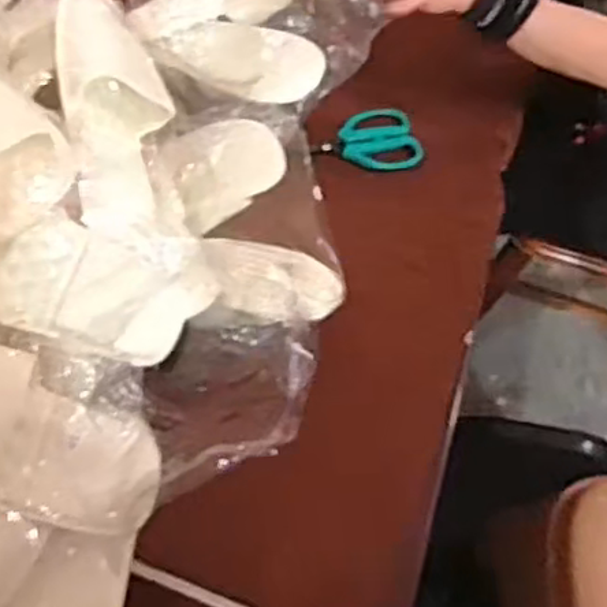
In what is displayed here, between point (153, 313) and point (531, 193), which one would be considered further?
point (531, 193)

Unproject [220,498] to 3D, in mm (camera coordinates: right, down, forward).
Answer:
(-68, 156, 683)

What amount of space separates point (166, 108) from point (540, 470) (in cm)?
77.0

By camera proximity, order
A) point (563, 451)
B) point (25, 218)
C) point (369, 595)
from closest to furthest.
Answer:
point (25, 218)
point (369, 595)
point (563, 451)

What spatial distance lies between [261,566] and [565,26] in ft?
2.24

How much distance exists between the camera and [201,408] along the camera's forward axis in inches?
25.30

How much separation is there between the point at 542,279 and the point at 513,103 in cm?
84.8

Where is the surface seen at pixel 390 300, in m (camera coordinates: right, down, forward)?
(0.080, -0.005, 0.801)

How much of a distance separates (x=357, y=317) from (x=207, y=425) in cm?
21.1

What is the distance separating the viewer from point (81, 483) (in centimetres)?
53.8

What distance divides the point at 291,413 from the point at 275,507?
11.9 centimetres

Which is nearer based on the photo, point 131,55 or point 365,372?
point 131,55

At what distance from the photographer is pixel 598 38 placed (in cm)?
96.4

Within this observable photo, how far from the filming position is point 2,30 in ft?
2.57

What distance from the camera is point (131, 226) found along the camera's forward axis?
0.63 meters

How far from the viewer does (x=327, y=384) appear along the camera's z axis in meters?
0.76

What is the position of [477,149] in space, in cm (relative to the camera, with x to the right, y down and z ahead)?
(18.2, -16.3, 89.0)

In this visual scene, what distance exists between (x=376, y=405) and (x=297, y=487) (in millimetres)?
108

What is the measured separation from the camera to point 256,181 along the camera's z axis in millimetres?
756

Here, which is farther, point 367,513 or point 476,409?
point 476,409

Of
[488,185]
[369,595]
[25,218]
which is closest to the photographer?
[25,218]

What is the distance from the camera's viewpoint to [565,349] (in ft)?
5.63

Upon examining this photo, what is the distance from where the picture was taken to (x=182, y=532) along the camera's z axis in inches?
26.09
